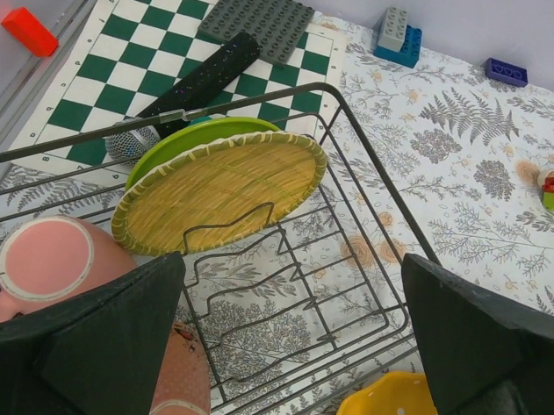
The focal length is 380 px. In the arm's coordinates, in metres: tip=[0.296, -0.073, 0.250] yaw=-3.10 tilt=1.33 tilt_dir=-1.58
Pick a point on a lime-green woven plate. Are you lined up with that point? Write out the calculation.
Lime-green woven plate: at (204, 132)
Where the gripper would land, going straight down: (244, 340)
Offset right in the picture: about -0.048 m
Offset up in the picture: about 0.125 m
Picture right, in the arm's axes = (cos(yaw), sin(yaw)) = (cos(-3.10), sin(-3.10)) = (-0.999, -0.042)
Picture up, in the arm's axes = (-sin(yaw), cos(yaw)) = (0.042, -0.999)
Move = offset right * picture right + offset up * picture up = -0.048 * (-0.999, -0.042) + 0.125 * (0.042, -0.999) = (0.053, -0.123) m
New position = tip + move = (0.296, -0.073) + (0.053, -0.123) = (0.349, -0.196) m
Length of the move = sqrt(0.053^2 + (-0.123)^2) = 0.134 m
Lined up (within 0.02 m)? 0.134 >= 0.02, so no
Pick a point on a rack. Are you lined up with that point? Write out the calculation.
Rack: at (278, 386)
Where the gripper would land, going straight down: (244, 340)
Offset right in the picture: about 0.034 m
Offset up in the picture: about -0.040 m
Picture right, in the arm's axes = (cos(yaw), sin(yaw)) = (cos(-3.10), sin(-3.10)) = (-0.999, -0.042)
Picture up, in the arm's axes = (-sin(yaw), cos(yaw)) = (0.042, -0.999)
Move = offset right * picture right + offset up * picture up = 0.034 * (-0.999, -0.042) + (-0.040) * (0.042, -0.999) = (-0.036, 0.039) m
New position = tip + move = (0.296, -0.073) + (-0.036, 0.039) = (0.260, -0.034) m
Length of the move = sqrt((-0.036)^2 + 0.039^2) = 0.053 m
Lined up (within 0.02 m)? 0.053 >= 0.02, so no
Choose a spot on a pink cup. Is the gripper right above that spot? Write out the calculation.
Pink cup: at (61, 258)
Where the gripper would land, going straight down: (244, 340)
Offset right in the picture: about -0.128 m
Offset up in the picture: about 0.031 m
Picture right, in the arm's axes = (cos(yaw), sin(yaw)) = (cos(-3.10), sin(-3.10)) = (-0.999, -0.042)
Picture up, in the arm's axes = (-sin(yaw), cos(yaw)) = (0.042, -0.999)
Move = offset right * picture right + offset up * picture up = -0.128 * (-0.999, -0.042) + 0.031 * (0.042, -0.999) = (0.129, -0.026) m
New position = tip + move = (0.296, -0.073) + (0.129, -0.026) = (0.425, -0.099) m
Length of the move = sqrt(0.129^2 + (-0.026)^2) = 0.132 m
Lined up (within 0.02 m)? 0.132 >= 0.02, so no
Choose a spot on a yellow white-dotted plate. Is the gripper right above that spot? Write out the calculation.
Yellow white-dotted plate: at (395, 399)
Where the gripper would land, going straight down: (244, 340)
Offset right in the picture: about 0.143 m
Offset up in the picture: about -0.051 m
Picture right, in the arm's axes = (cos(yaw), sin(yaw)) = (cos(-3.10), sin(-3.10)) = (-0.999, -0.042)
Picture up, in the arm's axes = (-sin(yaw), cos(yaw)) = (0.042, -0.999)
Move = offset right * picture right + offset up * picture up = 0.143 * (-0.999, -0.042) + (-0.051) * (0.042, -0.999) = (-0.145, 0.045) m
New position = tip + move = (0.296, -0.073) + (-0.145, 0.045) = (0.151, -0.028) m
Length of the move = sqrt((-0.145)^2 + 0.045^2) = 0.152 m
Lined up (within 0.02 m)? 0.152 >= 0.02, so no
